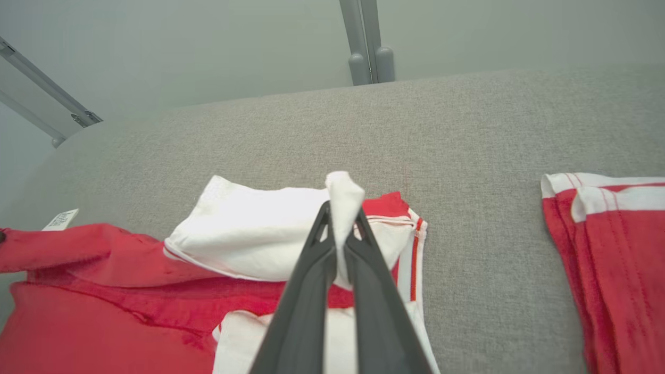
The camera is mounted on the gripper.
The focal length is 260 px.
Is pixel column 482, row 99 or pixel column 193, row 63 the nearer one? pixel column 482, row 99
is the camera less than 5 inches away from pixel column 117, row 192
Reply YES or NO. NO
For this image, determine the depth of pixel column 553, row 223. 6.9 inches
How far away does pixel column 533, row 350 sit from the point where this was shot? 5.8 inches
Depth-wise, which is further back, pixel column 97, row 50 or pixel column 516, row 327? pixel column 97, row 50
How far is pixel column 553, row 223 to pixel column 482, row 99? 5.7 inches
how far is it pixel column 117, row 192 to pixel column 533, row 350 17.6 inches
